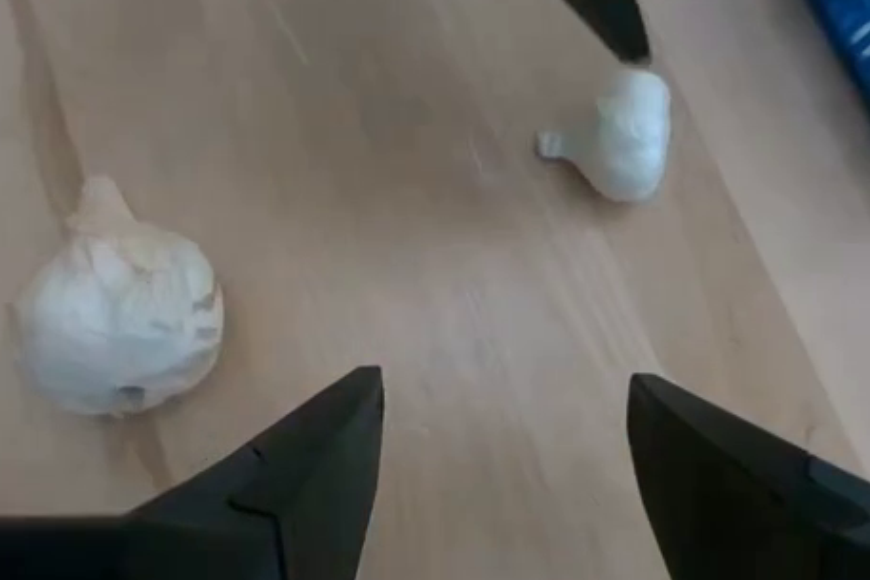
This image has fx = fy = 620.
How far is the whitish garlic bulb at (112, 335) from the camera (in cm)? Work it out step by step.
Actual size ≈ 4.4 cm
Endpoints: (70, 409), (172, 233)
Size in pixels = √((172 − 70)² + (409 − 233)²) = 203 px
Depth = focal length × actual size ÷ size in pixels = 620 × 4.4 ÷ 203 = 13.4 cm
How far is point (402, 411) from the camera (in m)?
0.172
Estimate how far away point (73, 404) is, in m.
0.135
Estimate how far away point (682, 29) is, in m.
0.215
